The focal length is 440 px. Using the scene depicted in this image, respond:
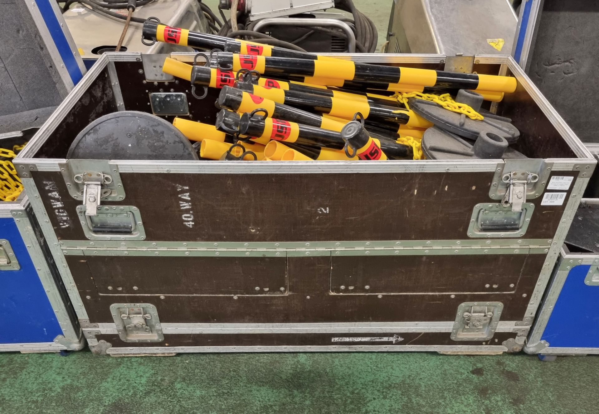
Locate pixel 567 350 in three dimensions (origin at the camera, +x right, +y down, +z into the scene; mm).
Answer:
(921, 495, 1525)

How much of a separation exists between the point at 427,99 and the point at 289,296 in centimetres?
88

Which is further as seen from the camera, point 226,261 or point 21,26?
point 21,26

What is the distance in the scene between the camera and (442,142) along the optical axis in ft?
4.81

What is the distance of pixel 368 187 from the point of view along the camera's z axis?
1.20 meters

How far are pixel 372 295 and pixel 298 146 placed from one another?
21.4 inches

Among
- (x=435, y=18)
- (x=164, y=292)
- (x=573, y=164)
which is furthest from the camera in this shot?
(x=435, y=18)

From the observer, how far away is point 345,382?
150 centimetres

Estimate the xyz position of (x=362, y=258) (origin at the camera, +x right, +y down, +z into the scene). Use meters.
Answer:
(0.19, 0.16, 1.34)

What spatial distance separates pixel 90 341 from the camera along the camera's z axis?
1.54m

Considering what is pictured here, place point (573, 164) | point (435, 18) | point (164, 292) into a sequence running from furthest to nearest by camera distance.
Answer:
point (435, 18)
point (164, 292)
point (573, 164)

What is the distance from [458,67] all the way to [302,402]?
1.34 metres

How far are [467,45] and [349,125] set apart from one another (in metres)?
1.00

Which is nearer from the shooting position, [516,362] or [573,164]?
[573,164]

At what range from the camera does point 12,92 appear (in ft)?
5.94

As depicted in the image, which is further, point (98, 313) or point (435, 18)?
point (435, 18)

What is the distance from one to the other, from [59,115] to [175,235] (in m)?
0.54

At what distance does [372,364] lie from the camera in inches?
61.0

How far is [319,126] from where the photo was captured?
1.46m

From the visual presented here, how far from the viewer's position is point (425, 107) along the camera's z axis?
1.59m

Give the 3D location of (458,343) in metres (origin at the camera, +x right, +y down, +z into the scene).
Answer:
(0.56, 0.48, 1.55)

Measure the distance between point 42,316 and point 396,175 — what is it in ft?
4.05

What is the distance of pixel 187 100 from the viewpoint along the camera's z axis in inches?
68.4
